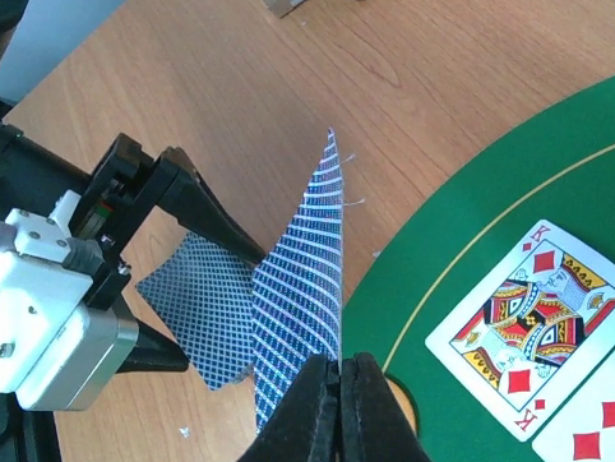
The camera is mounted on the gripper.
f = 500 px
Q: What distance separates the surface at column 66, row 303 from the camera?
(A) 181 millimetres
(B) 103 millimetres
(C) 33 millimetres
(D) 59 millimetres
A: (A)
Q: Estimate the camera's range to the surface at column 466, row 263.
(A) 463 millimetres
(B) 250 millimetres
A: (B)
Q: Answer this for the image: the surface at column 240, row 354 closer to the camera than the surface at column 3, row 218?
(A) Yes
(B) No
A: (B)
Q: The surface at column 240, row 354 and the surface at column 66, row 303: distance?
(A) 250 millimetres
(B) 119 millimetres
A: (B)
Q: what depth is the surface at column 153, row 0 at
(A) 747 millimetres
(B) 1156 millimetres
(C) 483 millimetres
(D) 313 millimetres
A: (C)
Q: Ranking the surface at column 125, row 266 and the surface at column 188, row 169 by distance from the camera, which comes out farther?
(A) the surface at column 125, row 266
(B) the surface at column 188, row 169
A: (B)
